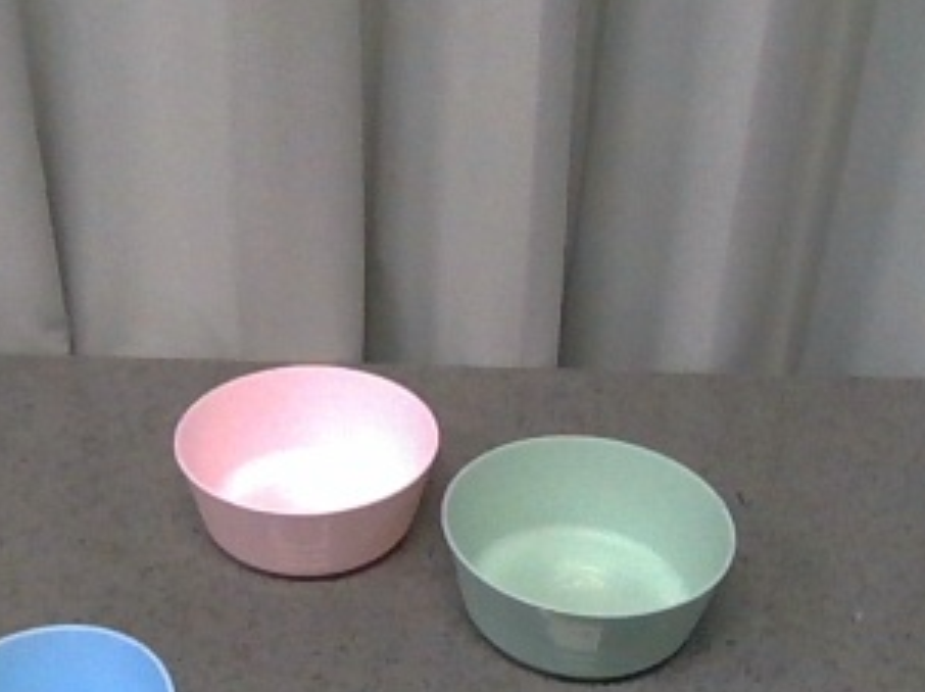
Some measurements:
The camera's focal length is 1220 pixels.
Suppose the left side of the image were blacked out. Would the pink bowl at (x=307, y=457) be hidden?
yes
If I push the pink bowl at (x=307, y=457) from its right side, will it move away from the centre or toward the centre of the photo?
away from the centre
